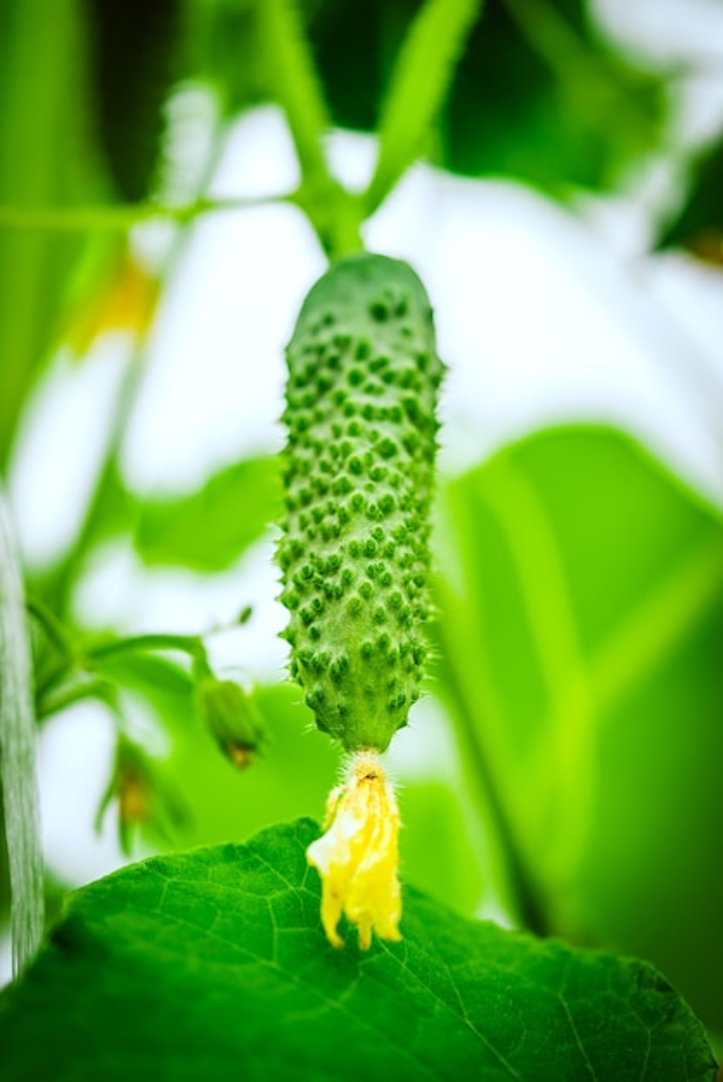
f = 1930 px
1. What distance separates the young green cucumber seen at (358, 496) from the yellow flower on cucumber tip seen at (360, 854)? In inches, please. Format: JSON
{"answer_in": 2}
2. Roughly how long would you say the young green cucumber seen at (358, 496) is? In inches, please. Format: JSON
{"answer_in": 3}
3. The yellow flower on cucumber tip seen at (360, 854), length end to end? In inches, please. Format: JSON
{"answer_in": 1}
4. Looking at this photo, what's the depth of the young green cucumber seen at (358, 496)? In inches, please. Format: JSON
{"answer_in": 11}
